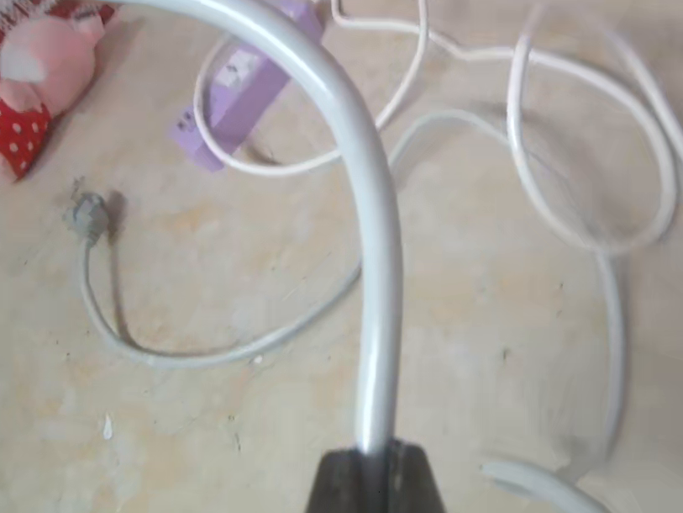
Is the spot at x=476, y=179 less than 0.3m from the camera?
no
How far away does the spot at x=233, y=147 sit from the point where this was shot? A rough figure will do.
about 0.48m
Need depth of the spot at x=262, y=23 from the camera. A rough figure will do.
about 0.09m
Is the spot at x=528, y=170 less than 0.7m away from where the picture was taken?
yes
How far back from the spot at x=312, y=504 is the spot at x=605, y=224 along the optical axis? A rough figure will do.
about 0.22m
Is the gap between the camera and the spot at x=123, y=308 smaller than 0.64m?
yes
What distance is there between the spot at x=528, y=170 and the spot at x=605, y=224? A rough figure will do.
about 0.05m
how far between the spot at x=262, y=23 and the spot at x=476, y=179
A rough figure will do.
about 0.29m
